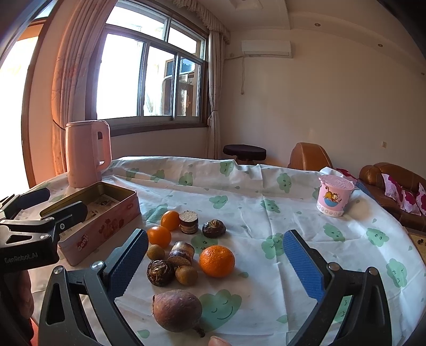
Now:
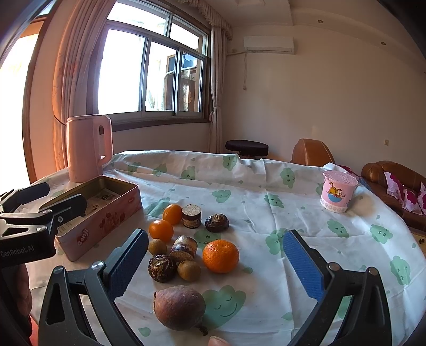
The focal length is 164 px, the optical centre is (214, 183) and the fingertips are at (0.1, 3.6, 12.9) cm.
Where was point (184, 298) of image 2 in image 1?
[181, 301]
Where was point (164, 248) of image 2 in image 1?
[162, 253]
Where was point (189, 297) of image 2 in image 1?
[186, 301]
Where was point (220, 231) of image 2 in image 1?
[216, 237]
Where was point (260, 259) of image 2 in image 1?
[256, 263]
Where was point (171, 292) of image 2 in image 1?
[169, 295]
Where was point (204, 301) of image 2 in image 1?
[200, 304]
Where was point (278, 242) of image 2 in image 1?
[274, 247]
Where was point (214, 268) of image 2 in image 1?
[211, 272]
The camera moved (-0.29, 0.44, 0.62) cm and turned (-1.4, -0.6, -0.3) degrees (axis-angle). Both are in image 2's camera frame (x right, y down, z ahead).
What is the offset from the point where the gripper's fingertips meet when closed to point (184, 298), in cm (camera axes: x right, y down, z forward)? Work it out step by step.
Same point in image 1: (181, 301)
Lens distortion: too large to triangulate
Depth by eye ≈ 11.3 cm
Right of the camera ≈ -2.6 cm
Down from the camera ≈ 9.8 cm
Offset = (right, down, depth) - fingertips = (-2.6, 9.8, 11.3) - (0.1, 3.6, 12.9) = (-2.7, 6.2, -1.6) cm
Between the fingers? no
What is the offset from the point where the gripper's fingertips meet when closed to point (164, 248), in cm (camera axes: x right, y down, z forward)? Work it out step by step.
Same point in image 1: (162, 253)
Lens distortion: too large to triangulate
Depth by eye ≈ 20.3 cm
Right of the camera ≈ -6.9 cm
Down from the camera ≈ 8.9 cm
Offset = (right, down, depth) - fingertips = (-6.9, 8.9, 20.3) - (0.1, 3.6, 12.9) = (-7.0, 5.3, 7.4) cm
Between the fingers? no
